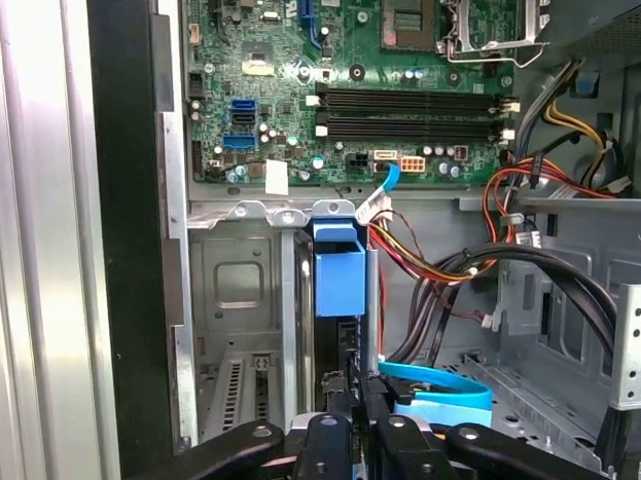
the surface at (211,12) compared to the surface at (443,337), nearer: the surface at (211,12)
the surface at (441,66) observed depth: 31 cm
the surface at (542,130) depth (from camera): 34 cm
